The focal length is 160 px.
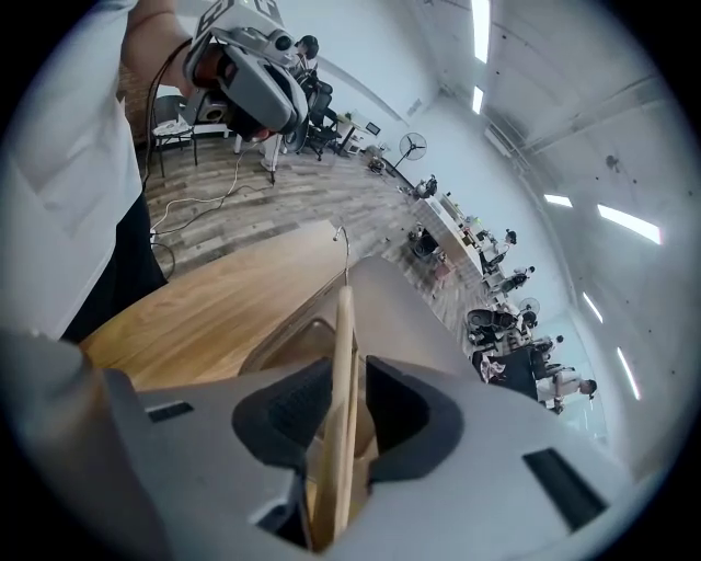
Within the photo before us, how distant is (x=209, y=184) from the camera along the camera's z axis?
3.825 feet

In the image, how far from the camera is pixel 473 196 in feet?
11.946

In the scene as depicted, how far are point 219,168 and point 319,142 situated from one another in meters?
1.864

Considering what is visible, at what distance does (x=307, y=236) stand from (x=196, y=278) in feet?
1.057

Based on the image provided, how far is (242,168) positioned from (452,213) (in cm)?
464.2

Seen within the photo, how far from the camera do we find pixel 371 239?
6.915 feet

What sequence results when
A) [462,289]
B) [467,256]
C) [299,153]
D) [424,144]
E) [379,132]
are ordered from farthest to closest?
1. [424,144]
2. [462,289]
3. [379,132]
4. [299,153]
5. [467,256]

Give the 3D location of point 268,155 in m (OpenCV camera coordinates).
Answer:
(-0.960, -1.454, 1.563)

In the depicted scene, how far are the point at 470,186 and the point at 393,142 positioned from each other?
257.5cm

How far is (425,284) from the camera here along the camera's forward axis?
2.330 m

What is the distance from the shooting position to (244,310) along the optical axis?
311mm

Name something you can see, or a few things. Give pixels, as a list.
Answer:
- container [400,295]
- hanger [342,352]

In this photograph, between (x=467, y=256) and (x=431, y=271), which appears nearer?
(x=467, y=256)

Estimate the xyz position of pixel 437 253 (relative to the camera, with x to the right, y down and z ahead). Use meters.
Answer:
(1.822, -0.518, 3.204)

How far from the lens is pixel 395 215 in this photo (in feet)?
9.674

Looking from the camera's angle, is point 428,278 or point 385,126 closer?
point 428,278

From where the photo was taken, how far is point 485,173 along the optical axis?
319.1 centimetres

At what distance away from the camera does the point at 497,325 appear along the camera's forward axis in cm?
211.8
